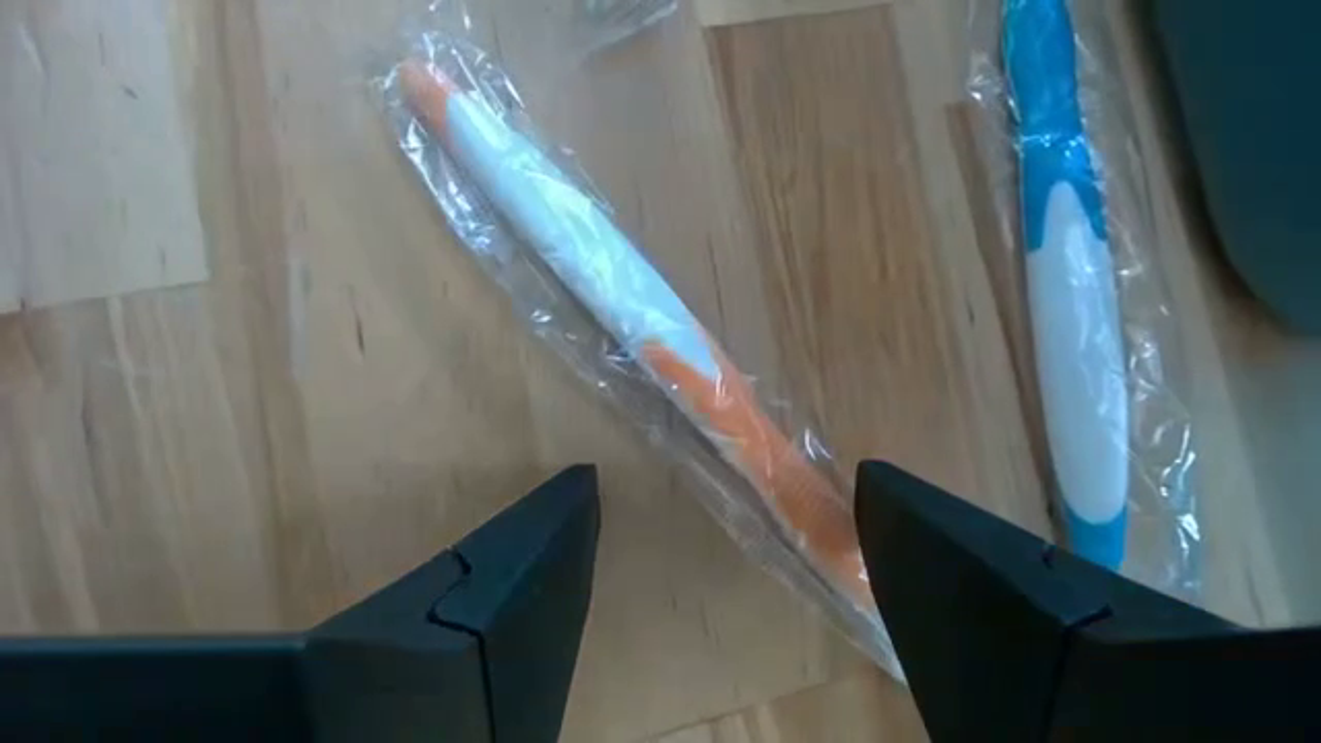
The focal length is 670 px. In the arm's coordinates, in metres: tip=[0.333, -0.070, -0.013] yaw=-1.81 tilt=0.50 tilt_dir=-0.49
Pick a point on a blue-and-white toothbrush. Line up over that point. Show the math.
Blue-and-white toothbrush: pixel (1074, 331)
Spot straight below the gripper: (738, 487)
Error right in the picture ≈ 0.056 m
Error up in the picture ≈ 0.026 m
Picture right, in the arm's axes = (cos(yaw), sin(yaw)) = (cos(-1.81), sin(-1.81)) = (-0.237, -0.972)
Picture up, in the arm's axes = (-sin(yaw), cos(yaw)) = (0.972, -0.237)
Move = error right * picture right + error up * picture up = 0.056 * (-0.237, -0.972) + 0.026 * (0.972, -0.237) = (0.012, -0.061) m
Target = tip + move = (0.333, -0.070) + (0.012, -0.061) = (0.345, -0.131) m
Distance to move = sqrt(0.012^2 + (-0.061)^2) = 0.062 m
Lined up before the move (within 0.02 m)? 0.062 >= 0.02, so no
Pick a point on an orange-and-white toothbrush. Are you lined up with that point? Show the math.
Orange-and-white toothbrush: pixel (661, 372)
Spot straight below the gripper: (738, 487)
Error right in the picture ≈ -0.014 m
Error up in the picture ≈ 0.018 m
Picture right, in the arm's axes = (cos(yaw), sin(yaw)) = (cos(-1.81), sin(-1.81)) = (-0.237, -0.972)
Picture up, in the arm's axes = (-sin(yaw), cos(yaw)) = (0.972, -0.237)
Move = error right * picture right + error up * picture up = -0.014 * (-0.237, -0.972) + 0.018 * (0.972, -0.237) = (0.021, 0.009) m
Target = tip + move = (0.333, -0.070) + (0.021, 0.009) = (0.354, -0.061) m
Distance to move = sqrt(0.021^2 + 0.009^2) = 0.023 m
Lined up (within 0.02 m)? 0.023 >= 0.02, so no
